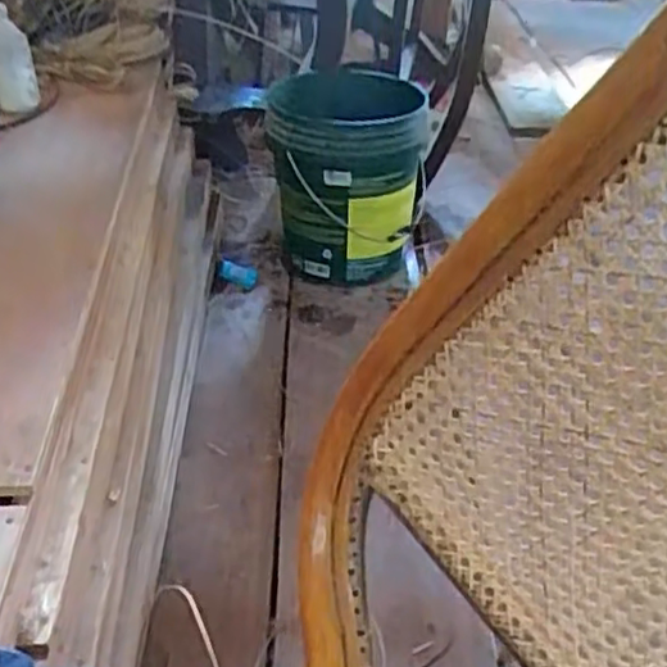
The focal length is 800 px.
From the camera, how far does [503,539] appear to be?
0.516m

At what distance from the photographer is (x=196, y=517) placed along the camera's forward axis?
1.117 metres

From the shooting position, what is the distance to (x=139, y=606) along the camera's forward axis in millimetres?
867

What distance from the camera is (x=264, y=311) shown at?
4.866 ft

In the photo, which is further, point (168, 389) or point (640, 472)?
point (168, 389)

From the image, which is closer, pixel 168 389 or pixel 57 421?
pixel 57 421

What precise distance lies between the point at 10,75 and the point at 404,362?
3.496ft

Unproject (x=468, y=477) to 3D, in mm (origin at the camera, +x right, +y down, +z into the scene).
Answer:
(88, 94, 519)

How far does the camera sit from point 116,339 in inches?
37.55

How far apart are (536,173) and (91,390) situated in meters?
0.619

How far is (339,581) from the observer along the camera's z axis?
0.566 meters

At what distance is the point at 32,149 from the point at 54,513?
0.762 m

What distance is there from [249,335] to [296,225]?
0.224 metres

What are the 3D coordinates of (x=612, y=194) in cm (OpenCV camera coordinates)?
(14.3, -7.1, 40.7)

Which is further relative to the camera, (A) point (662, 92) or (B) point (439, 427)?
(B) point (439, 427)

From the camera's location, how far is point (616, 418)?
1.473 ft

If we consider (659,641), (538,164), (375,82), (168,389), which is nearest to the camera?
(538,164)

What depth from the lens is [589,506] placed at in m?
0.475

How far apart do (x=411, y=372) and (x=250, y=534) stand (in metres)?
0.655

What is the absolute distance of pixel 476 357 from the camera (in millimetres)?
493

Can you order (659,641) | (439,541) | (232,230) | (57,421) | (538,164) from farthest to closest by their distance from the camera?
1. (232,230)
2. (57,421)
3. (439,541)
4. (659,641)
5. (538,164)

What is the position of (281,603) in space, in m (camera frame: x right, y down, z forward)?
(-0.063, 0.329, 0.979)
